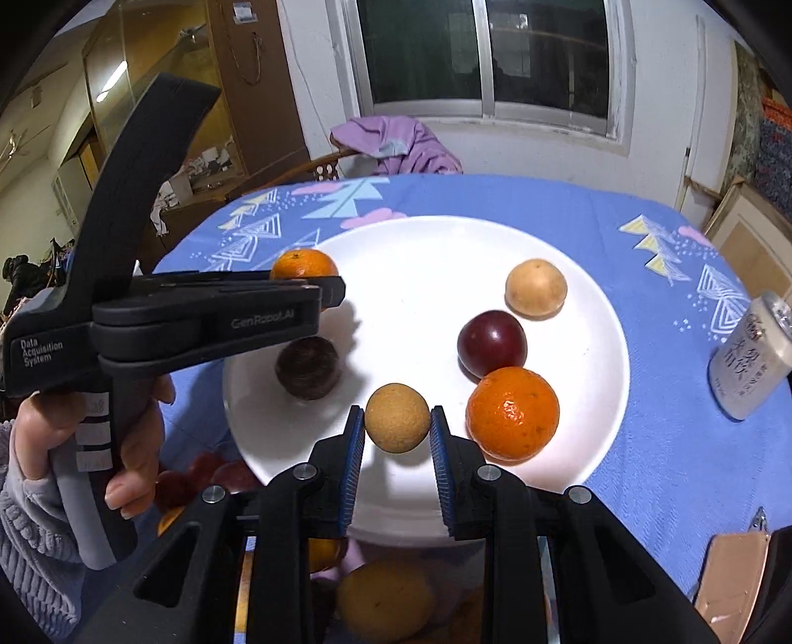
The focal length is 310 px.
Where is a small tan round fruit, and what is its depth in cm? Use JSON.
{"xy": [397, 417], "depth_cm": 11.3}
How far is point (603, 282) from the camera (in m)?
0.233
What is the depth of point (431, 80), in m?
0.942
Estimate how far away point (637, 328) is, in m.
0.193
